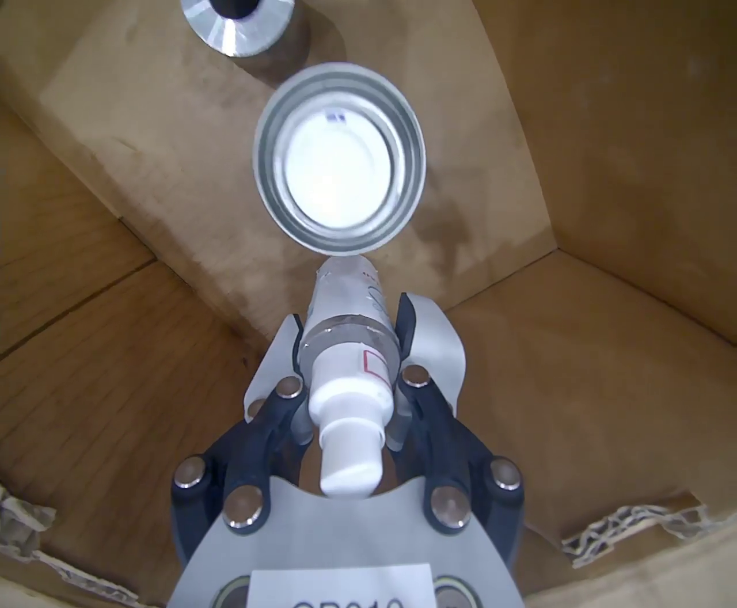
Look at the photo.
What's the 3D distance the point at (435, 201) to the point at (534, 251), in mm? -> ~80 millimeters.
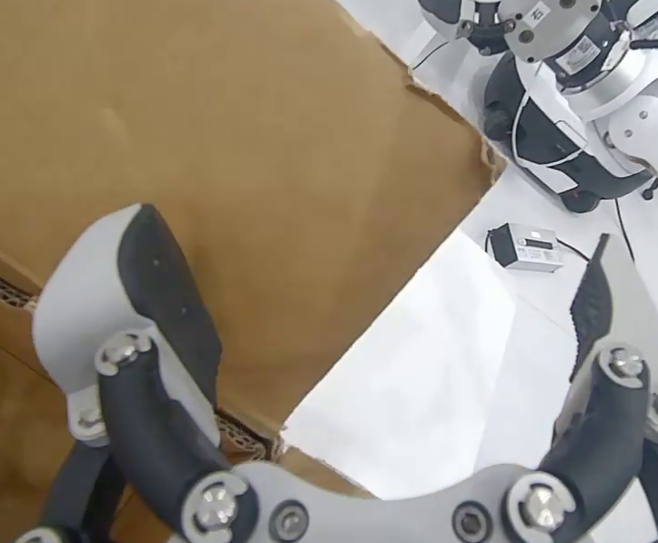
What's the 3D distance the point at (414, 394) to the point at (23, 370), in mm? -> ~280 millimeters.
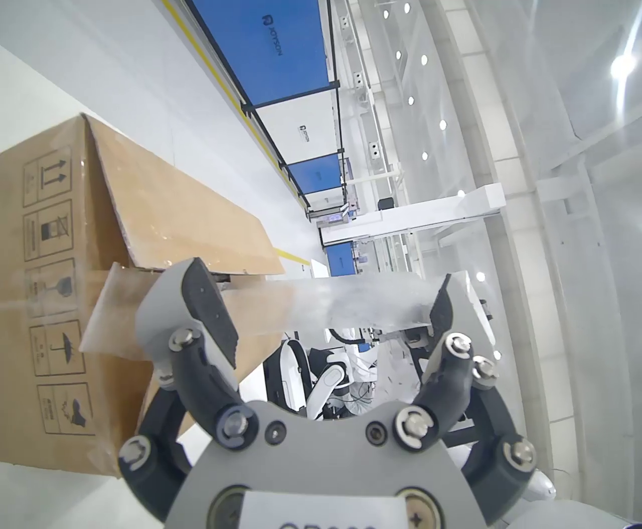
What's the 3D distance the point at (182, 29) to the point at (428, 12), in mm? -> ~8545 millimeters.
